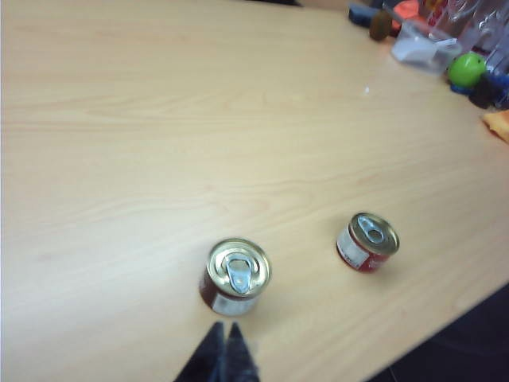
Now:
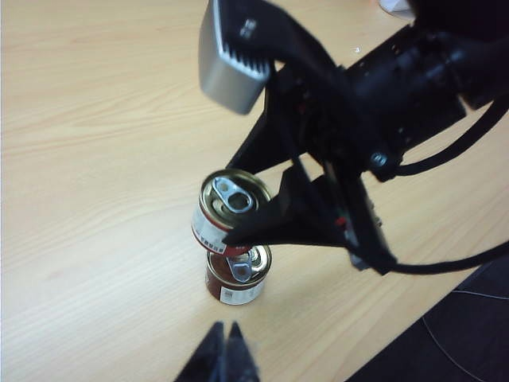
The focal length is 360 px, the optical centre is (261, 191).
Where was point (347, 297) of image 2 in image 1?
[338, 324]
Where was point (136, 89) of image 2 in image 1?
[152, 88]
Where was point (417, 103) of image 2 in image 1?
moved
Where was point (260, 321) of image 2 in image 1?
[250, 335]
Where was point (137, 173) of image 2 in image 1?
[144, 169]
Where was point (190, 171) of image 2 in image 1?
[196, 176]
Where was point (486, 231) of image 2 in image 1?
[474, 280]
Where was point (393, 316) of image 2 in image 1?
[381, 350]
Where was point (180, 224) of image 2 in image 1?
[180, 225]
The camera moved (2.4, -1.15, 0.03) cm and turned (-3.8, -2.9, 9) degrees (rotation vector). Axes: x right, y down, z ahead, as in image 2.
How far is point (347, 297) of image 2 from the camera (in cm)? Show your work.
In image 1: (338, 324)
Lens distortion: small
Corrected for the turn = (338, 324) rotated by (3.8, 2.9, -9) degrees = (373, 284)
Disparity in x = 373 - 347 = 26 px
Pixels from centre = 373 - 261 = 112 px
Depth = (focal length × move right - pixels from centre × move ahead) / disparity = (360 × 2.4 - 112 × 0.03) / 26 = (864 - 3.36) / 26 = 860.64 / 26 = 33.1 cm
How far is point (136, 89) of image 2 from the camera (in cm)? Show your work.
In image 1: (152, 88)
Lens distortion: small
Corrected for the turn = (152, 88) rotated by (3.8, 2.9, -9) degrees = (153, 81)
Disparity in x = 153 - 136 = 17 px
Pixels from centre = 153 - 261 = -108 px
Depth = (focal length × move right - pixels from centre × move ahead) / disparity = (360 × 2.4 - (-108) × 0.03) / 17 = (864 - (-3.24)) / 17 = 867.24 / 17 = 51.0 cm
